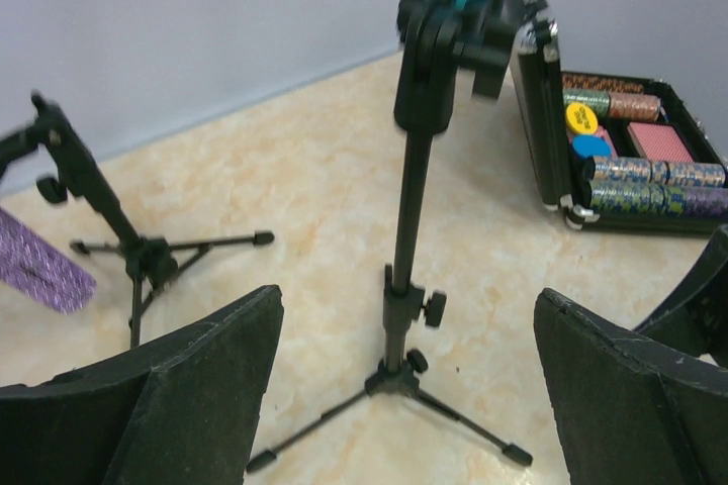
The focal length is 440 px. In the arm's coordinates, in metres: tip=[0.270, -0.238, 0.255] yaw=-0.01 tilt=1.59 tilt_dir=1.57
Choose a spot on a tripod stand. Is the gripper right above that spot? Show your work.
Tripod stand: pixel (445, 50)
Going straight down, the gripper lands at: (388, 477)
Error right in the image: about 0.010 m
Error up in the image: about 0.053 m
Image right, in the arm's axes = (cos(yaw), sin(yaw)) = (cos(-0.01), sin(-0.01)) = (1.000, -0.010)
Image up, in the arm's axes = (-sin(yaw), cos(yaw)) = (0.010, 1.000)
Move = error right * image right + error up * image up = 0.010 * (1.000, -0.010) + 0.053 * (0.010, 1.000) = (0.011, 0.053) m
Target = tip + move = (0.270, -0.238) + (0.011, 0.053) = (0.281, -0.185) m
Length of the move = sqrt(0.011^2 + 0.053^2) = 0.054 m
Lined up (within 0.02 m)? 0.054 >= 0.02, so no
